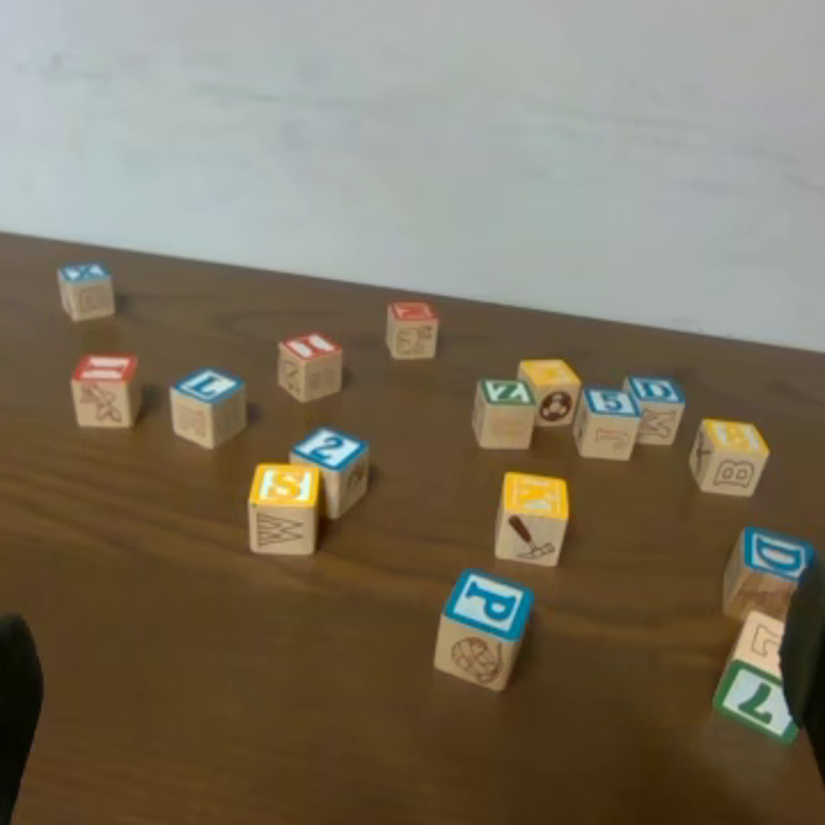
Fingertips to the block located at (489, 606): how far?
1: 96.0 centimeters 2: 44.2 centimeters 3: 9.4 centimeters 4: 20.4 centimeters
4
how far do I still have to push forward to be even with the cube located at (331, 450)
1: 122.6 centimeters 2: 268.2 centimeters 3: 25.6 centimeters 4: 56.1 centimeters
3
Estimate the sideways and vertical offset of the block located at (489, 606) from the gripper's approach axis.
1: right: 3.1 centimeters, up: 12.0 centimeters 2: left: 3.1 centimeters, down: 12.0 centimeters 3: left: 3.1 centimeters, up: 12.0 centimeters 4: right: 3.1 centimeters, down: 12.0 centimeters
4
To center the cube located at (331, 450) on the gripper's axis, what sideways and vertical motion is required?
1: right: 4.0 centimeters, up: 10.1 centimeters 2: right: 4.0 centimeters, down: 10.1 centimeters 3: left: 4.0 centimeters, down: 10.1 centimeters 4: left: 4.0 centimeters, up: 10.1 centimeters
3
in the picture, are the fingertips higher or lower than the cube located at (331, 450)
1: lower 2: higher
1
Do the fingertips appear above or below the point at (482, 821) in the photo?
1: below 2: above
2
